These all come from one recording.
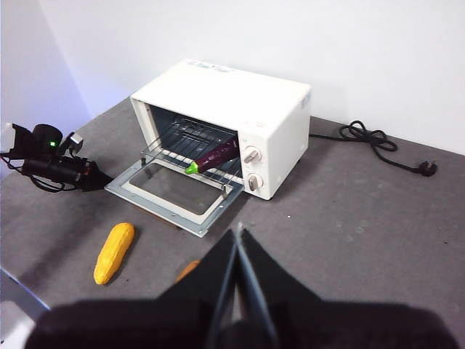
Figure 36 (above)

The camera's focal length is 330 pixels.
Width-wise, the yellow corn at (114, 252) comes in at 48 mm.
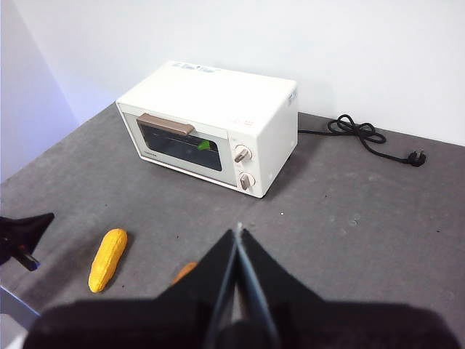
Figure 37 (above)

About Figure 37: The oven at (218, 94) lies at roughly 703 mm from the camera.
